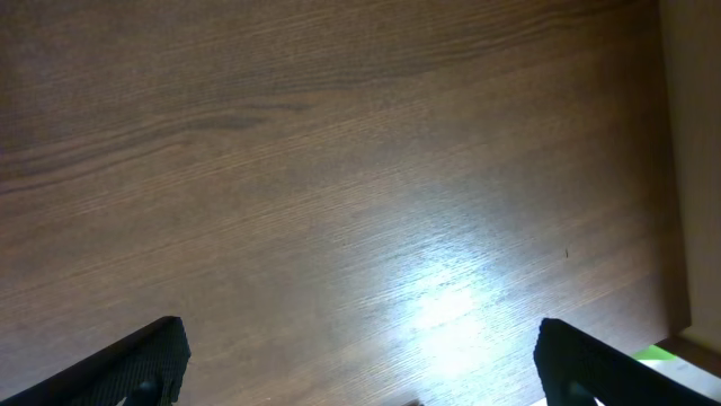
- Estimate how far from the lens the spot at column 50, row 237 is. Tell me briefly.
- The distance between the lens and the spot at column 50, row 237 is 27.8 centimetres.
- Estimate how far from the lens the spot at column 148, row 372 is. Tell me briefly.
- The distance between the lens and the spot at column 148, row 372 is 7.8 centimetres.
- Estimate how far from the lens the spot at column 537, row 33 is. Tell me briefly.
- The distance between the lens and the spot at column 537, row 33 is 35.3 centimetres.
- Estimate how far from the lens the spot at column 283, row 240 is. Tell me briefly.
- The distance between the lens and the spot at column 283, row 240 is 32.1 centimetres.
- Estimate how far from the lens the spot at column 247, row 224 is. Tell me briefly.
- The distance between the lens and the spot at column 247, row 224 is 31.1 centimetres.
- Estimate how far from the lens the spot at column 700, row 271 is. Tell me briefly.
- The distance between the lens and the spot at column 700, row 271 is 44.2 centimetres.
